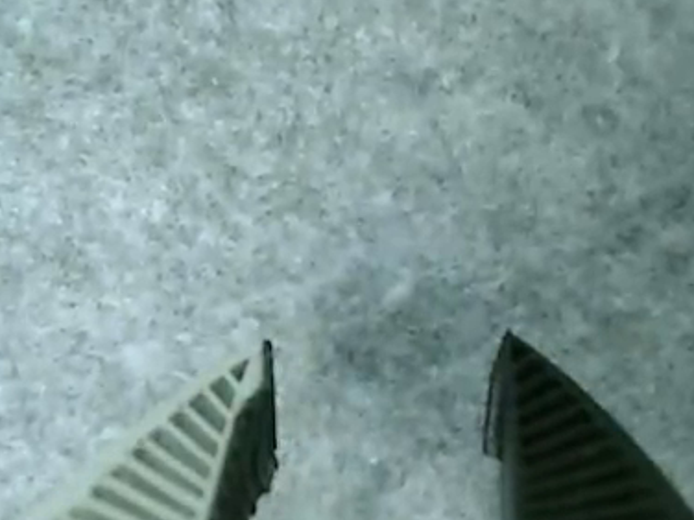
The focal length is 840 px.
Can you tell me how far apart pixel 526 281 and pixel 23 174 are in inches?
3.11

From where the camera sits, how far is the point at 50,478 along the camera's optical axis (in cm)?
13.7

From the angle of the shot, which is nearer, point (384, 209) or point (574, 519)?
point (574, 519)

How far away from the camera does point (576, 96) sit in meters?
0.123

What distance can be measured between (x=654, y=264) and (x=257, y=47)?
68mm

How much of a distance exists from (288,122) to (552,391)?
55 mm

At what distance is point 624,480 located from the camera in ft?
0.306

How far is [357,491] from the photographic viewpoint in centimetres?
13.5

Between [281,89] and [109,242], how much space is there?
3.6cm

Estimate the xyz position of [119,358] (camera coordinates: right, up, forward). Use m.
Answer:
(-0.036, -0.016, 0.133)

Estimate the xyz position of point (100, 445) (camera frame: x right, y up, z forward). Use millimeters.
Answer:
(-39, -30, 135)

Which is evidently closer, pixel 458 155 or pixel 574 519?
pixel 574 519

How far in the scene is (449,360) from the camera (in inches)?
5.15

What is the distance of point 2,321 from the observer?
0.133 meters

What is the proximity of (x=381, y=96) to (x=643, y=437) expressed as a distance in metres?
0.067

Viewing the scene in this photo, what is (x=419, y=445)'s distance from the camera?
13.3 cm

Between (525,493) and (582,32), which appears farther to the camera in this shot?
(582,32)

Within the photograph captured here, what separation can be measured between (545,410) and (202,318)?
55 millimetres

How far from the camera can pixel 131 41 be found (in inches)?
4.93

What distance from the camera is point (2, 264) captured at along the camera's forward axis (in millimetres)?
131

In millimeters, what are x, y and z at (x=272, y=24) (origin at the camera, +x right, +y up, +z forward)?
(-11, 35, 124)
